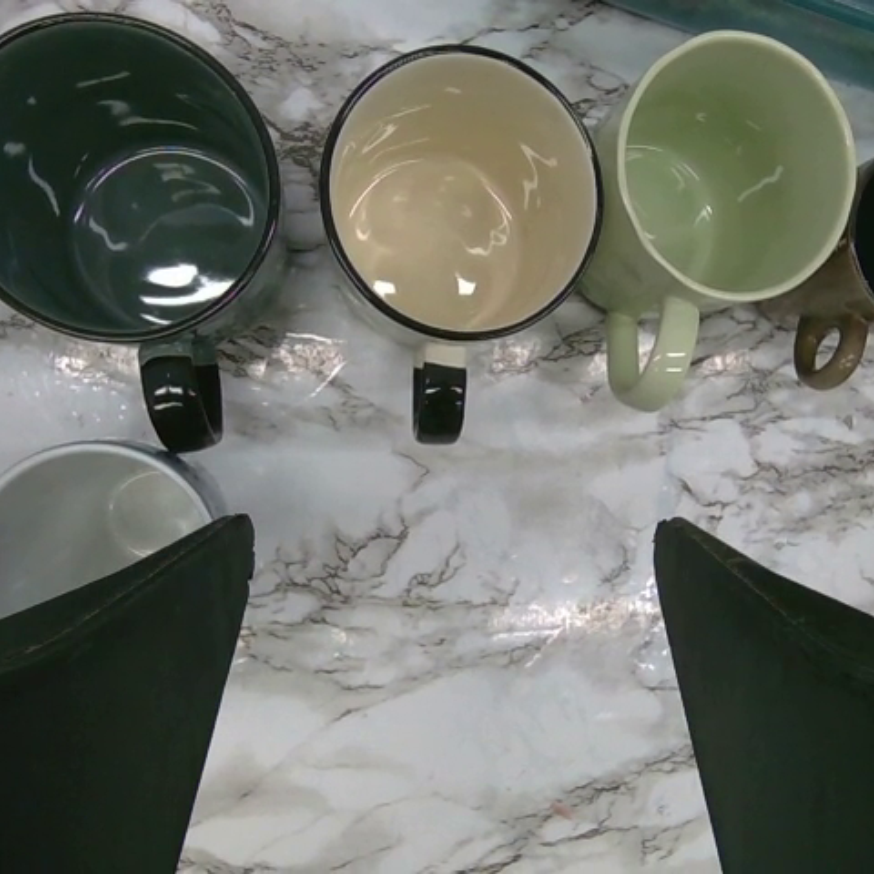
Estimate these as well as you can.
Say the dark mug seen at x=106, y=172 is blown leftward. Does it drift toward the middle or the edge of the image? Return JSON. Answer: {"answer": "the edge"}
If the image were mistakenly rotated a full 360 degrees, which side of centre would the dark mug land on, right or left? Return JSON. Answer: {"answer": "left"}
